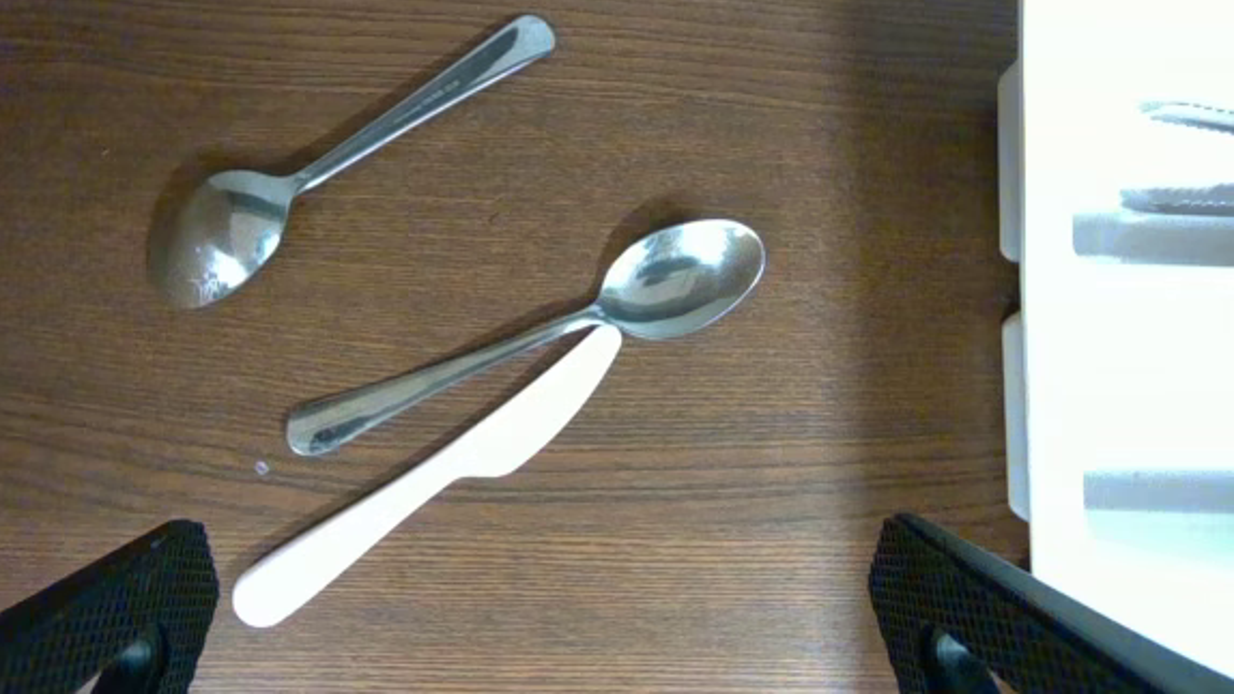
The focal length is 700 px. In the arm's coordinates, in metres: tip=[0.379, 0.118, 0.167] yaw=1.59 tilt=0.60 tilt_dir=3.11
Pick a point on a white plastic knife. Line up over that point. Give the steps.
White plastic knife: at (491, 450)
Spot straight below the gripper: (531, 459)
Offset right in the image ≈ -0.016 m
Offset up in the image ≈ 0.003 m
Image right, in the arm's axes = (cos(yaw), sin(yaw)) = (cos(1.59), sin(1.59)) = (-0.019, 1.000)
Image up, in the arm's axes = (-sin(yaw), cos(yaw)) = (-1.000, -0.019)
Move = offset right × image right + offset up × image up = -0.016 × (-0.019, 1.000) + 0.003 × (-1.000, -0.019) = (-0.003, -0.016) m
Goal = tip + move = (0.379, 0.118) + (-0.003, -0.016) = (0.376, 0.102) m
Length of the move = √((-0.003)² + (-0.016)²) = 0.016 m
Lined up before the move (within 0.02 m)? 0.016 < 0.02, so yes
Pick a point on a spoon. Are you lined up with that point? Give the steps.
Spoon: at (682, 276)
Spot straight below the gripper: (531, 459)
Offset right in the image ≈ 0.059 m
Offset up in the image ≈ 0.072 m
Image right, in the arm's axes = (cos(yaw), sin(yaw)) = (cos(1.59), sin(1.59)) = (-0.019, 1.000)
Image up, in the arm's axes = (-sin(yaw), cos(yaw)) = (-1.000, -0.019)
Move = offset right × image right + offset up × image up = 0.059 × (-0.019, 1.000) + 0.072 × (-1.000, -0.019) = (-0.073, 0.058) m
Goal = tip + move = (0.379, 0.118) + (-0.073, 0.058) = (0.306, 0.176) m
Length of the move = √((-0.073)² + 0.058²) = 0.093 m
Lined up (within 0.02 m)? 0.093 ≥ 0.02, so no
